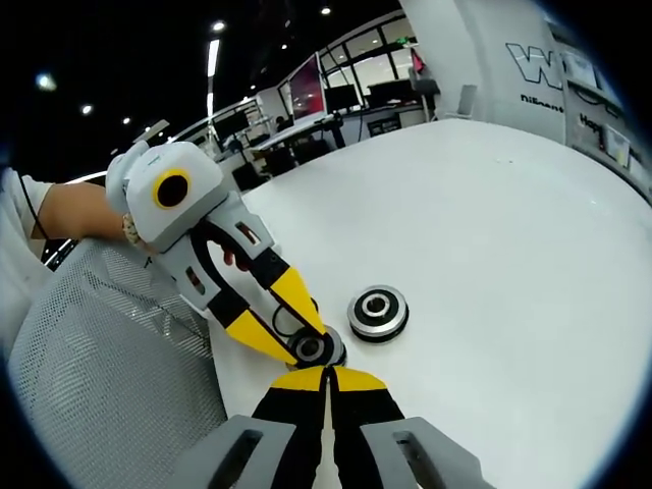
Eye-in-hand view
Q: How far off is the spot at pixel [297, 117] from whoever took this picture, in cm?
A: The spot at pixel [297, 117] sits about 71.9 cm away.
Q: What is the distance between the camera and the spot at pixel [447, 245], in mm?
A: About 190 mm.
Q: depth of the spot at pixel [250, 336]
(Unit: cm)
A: It's about 12.1 cm away.
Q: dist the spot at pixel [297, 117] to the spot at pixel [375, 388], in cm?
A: approx 90.4 cm
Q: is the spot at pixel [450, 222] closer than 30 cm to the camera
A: yes
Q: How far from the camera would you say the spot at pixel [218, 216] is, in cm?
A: Somewhere near 14.6 cm.
